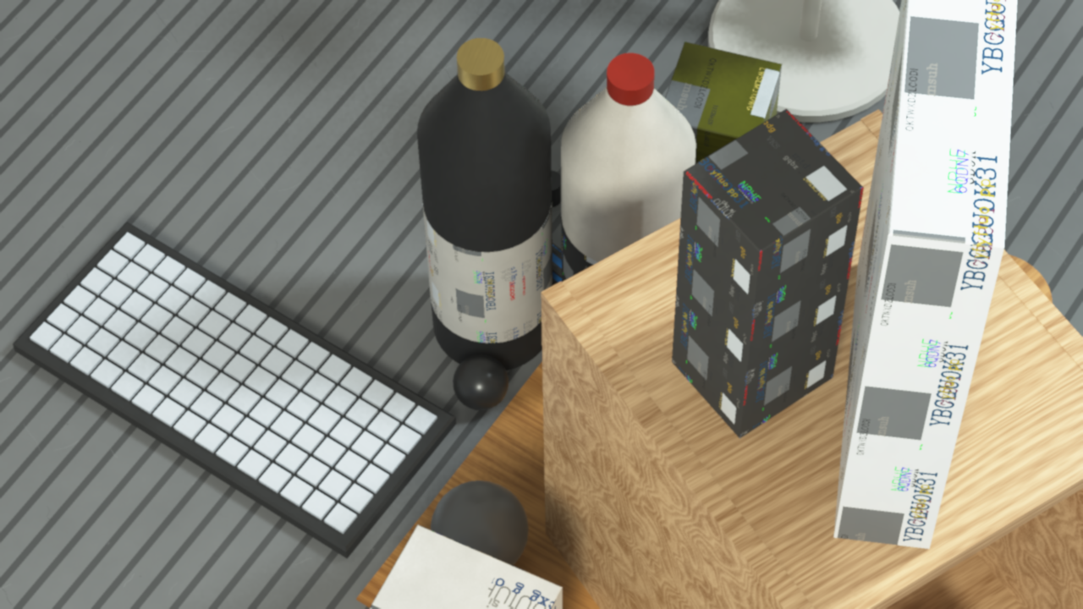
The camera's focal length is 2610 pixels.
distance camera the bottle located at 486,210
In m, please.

1.71 metres.

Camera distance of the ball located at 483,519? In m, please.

1.74 metres.

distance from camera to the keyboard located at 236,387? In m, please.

1.86 metres.

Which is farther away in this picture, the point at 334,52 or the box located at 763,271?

The point at 334,52.

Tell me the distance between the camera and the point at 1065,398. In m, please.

1.51 metres.

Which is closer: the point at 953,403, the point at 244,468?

The point at 953,403.

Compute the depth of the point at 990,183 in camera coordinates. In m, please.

1.22 metres.

